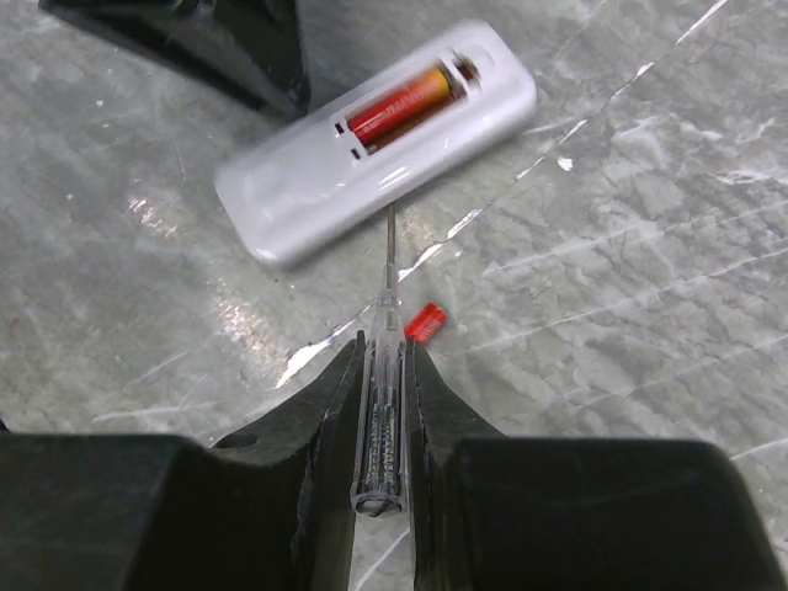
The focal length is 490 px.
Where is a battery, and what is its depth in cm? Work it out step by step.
Pixel: (431, 89)
Opposite edges: (355, 133), (447, 79)
Size in the image = √((447 − 355)² + (133 − 79)²) = 107 px
Real size ≈ 4.3 cm
Depth = focal length × real size / size in the image = 490 × 4.3 / 107 = 19.7 cm
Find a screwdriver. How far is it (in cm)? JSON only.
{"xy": [376, 493], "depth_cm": 9.8}
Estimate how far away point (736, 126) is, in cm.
20.9
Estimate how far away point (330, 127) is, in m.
0.191
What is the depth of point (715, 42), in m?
0.212
